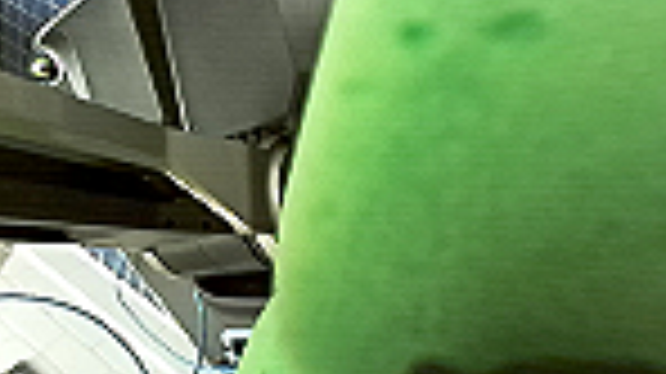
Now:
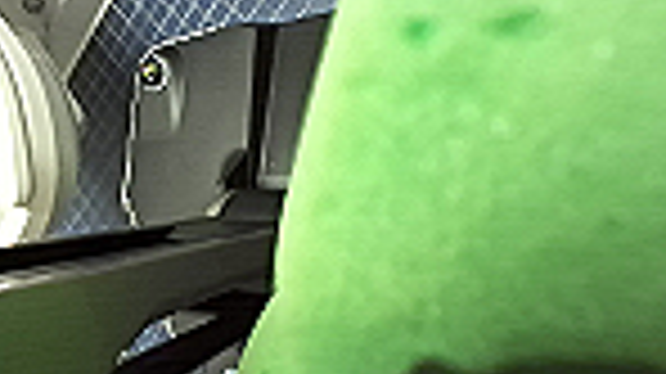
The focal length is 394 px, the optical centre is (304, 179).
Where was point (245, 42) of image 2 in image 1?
[119, 3]
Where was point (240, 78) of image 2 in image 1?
[129, 46]
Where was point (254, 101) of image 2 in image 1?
[152, 66]
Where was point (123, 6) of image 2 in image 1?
out of view
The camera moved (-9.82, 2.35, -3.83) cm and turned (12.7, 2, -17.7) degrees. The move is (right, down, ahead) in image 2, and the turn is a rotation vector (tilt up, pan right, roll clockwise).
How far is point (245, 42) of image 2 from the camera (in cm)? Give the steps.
Match in image 1: (119, 3)
Lens distortion: small
Without the rotation = (119, 3) rotated by (-12.7, -2, 17.7) degrees = (164, 52)
Parallax in x = 164 - 245 = -81 px
Pixels from centre = 164 - 304 = -140 px
Depth = (focal length * move right - pixels from centre * move ahead) / parallax = (394 * (-9.82) - (-140) * (-3.83)) / (-81) = (-3869.08 - 536.2) / (-81) = -4405.28 / (-81) = 54.4 cm
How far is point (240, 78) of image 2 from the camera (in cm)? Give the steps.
Match in image 1: (129, 46)
Lens distortion: small
Without the rotation = (129, 46) rotated by (-12.7, -2, 17.7) degrees = (157, 90)
Parallax in x = 157 - 240 = -83 px
Pixels from centre = 157 - 304 = -147 px
Depth = (focal length * move right - pixels from centre * move ahead) / parallax = (394 * (-9.82) - (-147) * (-3.83)) / (-83) = (-3869.08 - 563.01) / (-83) = -4432.09 / (-83) = 53.4 cm
